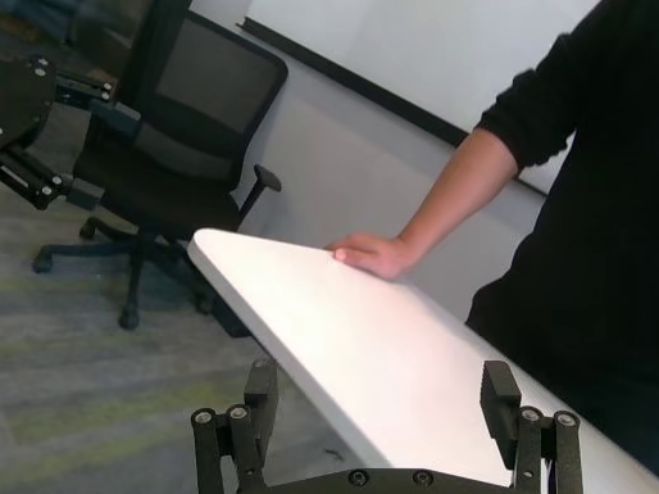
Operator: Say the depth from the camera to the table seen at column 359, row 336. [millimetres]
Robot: 506 millimetres
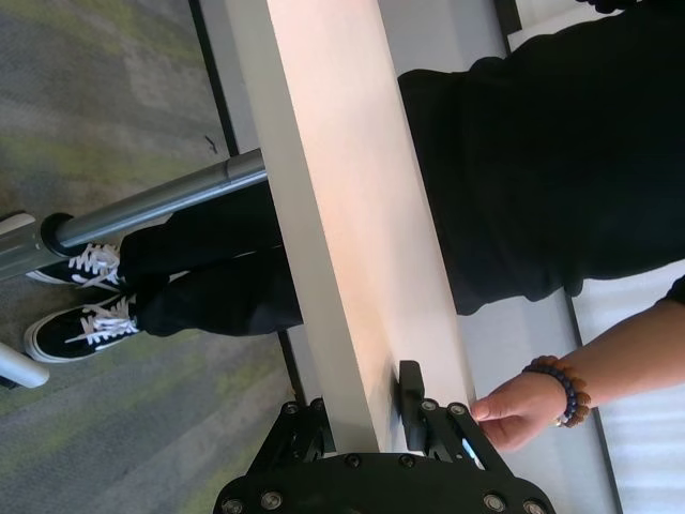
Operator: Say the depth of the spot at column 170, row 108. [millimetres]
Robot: 1316 millimetres
